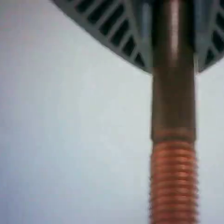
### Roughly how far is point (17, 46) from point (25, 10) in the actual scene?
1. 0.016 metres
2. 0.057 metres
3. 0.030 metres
2. 0.057 metres

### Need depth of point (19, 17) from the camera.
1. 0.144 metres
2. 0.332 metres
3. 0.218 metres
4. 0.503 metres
2. 0.332 metres

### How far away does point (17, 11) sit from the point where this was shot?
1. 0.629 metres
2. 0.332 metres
2. 0.332 metres

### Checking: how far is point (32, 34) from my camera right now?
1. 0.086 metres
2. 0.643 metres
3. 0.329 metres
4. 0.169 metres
3. 0.329 metres

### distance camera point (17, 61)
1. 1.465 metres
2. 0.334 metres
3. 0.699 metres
2. 0.334 metres

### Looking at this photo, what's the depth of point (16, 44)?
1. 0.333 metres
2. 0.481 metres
1. 0.333 metres

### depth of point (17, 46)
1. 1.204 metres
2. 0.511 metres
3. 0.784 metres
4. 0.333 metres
4. 0.333 metres

